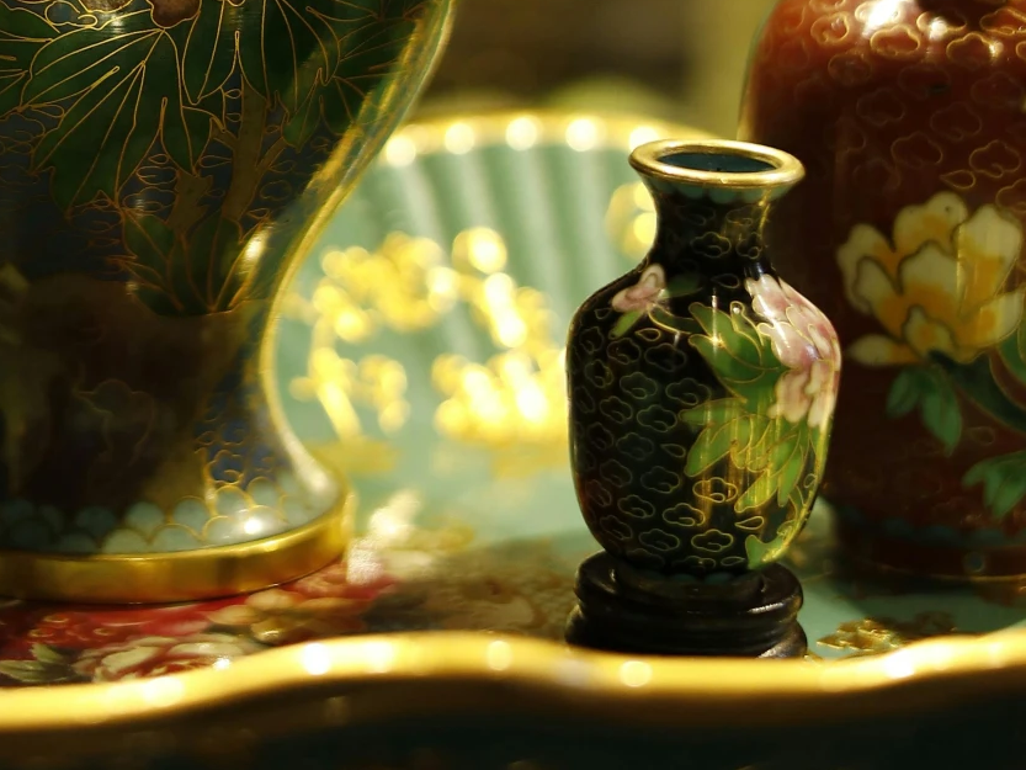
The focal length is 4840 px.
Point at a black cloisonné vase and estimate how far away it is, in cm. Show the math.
Pixel: (697, 415)
Edge pixels: (685, 653), (714, 144)
Span in the image = √((714 − 685)² + (653 − 144)²) = 510 px
Real span ≈ 6.7 cm
Distance from the camera = focal length × real span ÷ span in the image = 4840 × 6.7 ÷ 510 = 63.6 cm
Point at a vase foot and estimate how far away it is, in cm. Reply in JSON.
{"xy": [104, 567], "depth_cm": 67.9}
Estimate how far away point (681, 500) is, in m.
0.64
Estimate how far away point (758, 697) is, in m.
0.61
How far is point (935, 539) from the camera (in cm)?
67.8
